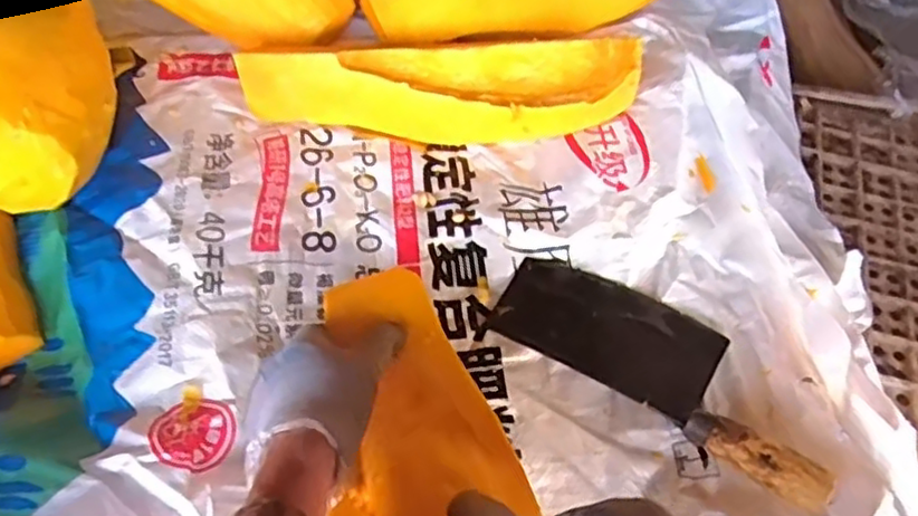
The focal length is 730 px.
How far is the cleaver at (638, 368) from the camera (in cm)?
55.1
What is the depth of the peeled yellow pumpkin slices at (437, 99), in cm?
67.2
